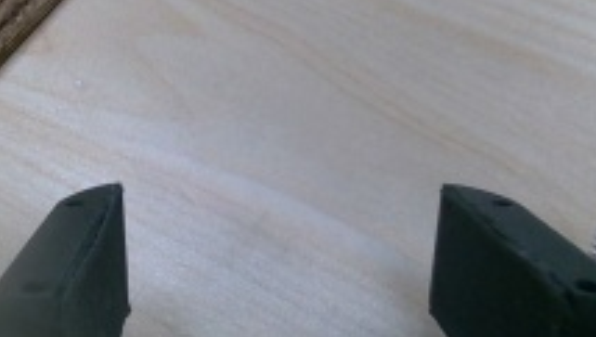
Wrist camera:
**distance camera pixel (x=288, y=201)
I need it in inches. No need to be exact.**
~5 in.

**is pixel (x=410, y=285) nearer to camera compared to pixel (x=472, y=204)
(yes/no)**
No.

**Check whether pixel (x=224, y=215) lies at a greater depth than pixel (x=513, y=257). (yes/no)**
Yes.

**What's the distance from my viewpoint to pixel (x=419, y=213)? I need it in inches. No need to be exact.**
~5 in.

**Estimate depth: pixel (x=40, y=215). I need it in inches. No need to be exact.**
~5 in.

